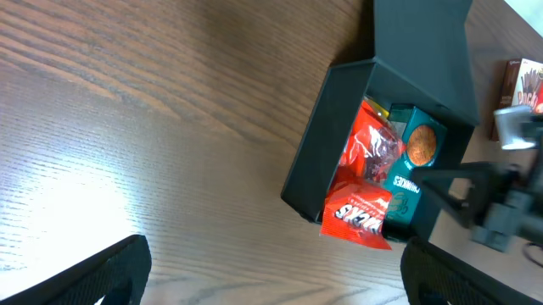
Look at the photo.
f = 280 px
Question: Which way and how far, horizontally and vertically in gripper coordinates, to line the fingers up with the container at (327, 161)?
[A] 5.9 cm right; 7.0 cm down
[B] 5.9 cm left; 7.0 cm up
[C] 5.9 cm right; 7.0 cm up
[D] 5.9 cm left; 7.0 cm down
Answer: A

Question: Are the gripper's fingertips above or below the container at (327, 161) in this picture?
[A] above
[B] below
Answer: B

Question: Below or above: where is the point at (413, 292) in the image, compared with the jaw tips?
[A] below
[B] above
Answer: A

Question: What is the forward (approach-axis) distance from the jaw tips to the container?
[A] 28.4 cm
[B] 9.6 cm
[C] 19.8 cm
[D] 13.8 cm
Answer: C

